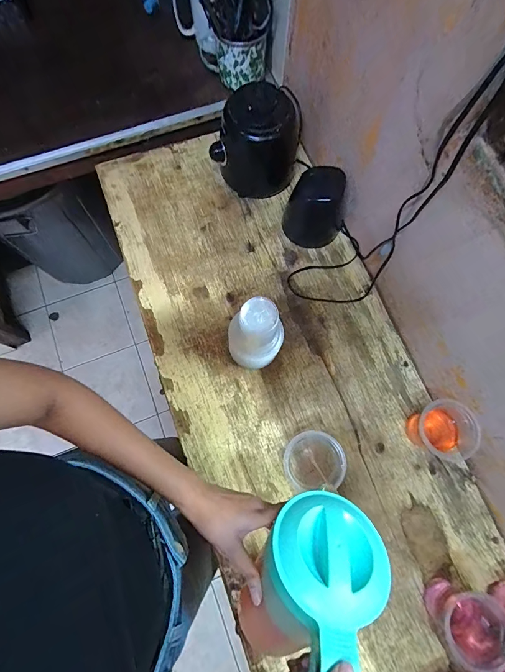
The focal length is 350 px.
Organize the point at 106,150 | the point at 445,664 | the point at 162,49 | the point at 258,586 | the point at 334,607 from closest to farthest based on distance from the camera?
the point at 334,607 < the point at 258,586 < the point at 445,664 < the point at 106,150 < the point at 162,49

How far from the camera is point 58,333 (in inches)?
54.44

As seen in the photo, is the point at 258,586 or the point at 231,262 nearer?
the point at 258,586

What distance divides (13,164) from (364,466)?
87.9 centimetres

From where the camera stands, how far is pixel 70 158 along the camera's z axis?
0.720m

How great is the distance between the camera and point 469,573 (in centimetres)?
55.0

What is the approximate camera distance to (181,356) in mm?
640

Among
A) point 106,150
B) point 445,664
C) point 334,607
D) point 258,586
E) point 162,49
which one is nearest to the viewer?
point 334,607

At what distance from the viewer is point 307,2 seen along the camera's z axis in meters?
0.582

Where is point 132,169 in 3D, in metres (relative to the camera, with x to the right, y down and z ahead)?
(-0.255, -0.354, 0.742)

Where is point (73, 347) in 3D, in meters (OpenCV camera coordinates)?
(-0.700, 0.045, 1.368)

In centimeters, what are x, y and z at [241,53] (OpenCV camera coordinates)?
(-2.1, -55.4, 68.6)

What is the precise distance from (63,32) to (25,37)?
0.267ft

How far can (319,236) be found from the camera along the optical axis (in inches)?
26.48

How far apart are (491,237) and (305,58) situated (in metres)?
0.509

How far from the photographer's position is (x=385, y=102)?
19.39 inches

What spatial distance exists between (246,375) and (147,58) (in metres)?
0.812

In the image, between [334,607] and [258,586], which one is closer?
[334,607]

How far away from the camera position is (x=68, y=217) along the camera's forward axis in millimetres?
1058

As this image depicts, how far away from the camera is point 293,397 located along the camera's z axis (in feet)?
2.053

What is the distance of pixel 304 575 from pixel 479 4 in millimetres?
552

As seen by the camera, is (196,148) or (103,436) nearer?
(103,436)

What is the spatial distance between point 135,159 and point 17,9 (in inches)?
15.24
